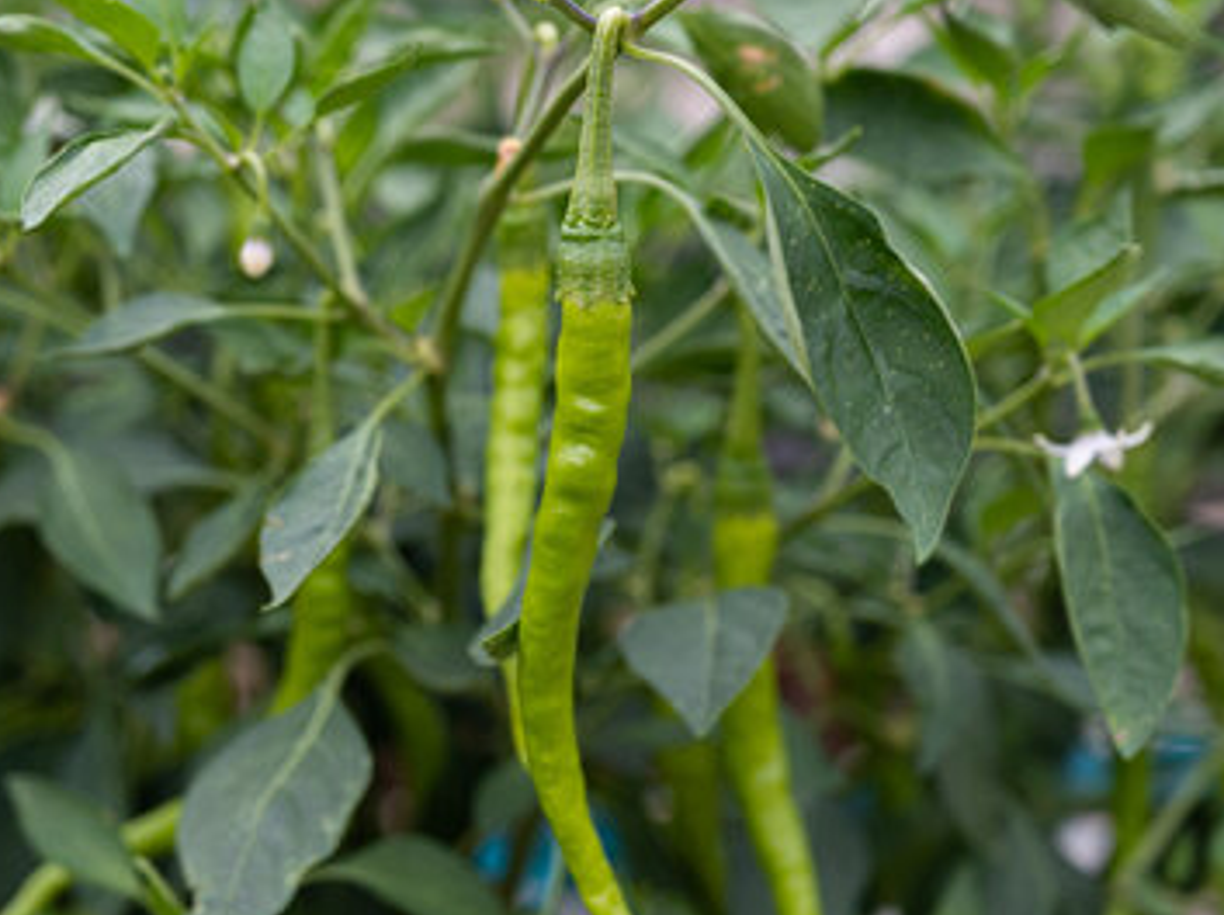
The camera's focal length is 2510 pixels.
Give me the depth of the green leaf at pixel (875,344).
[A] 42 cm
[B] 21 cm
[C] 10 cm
A
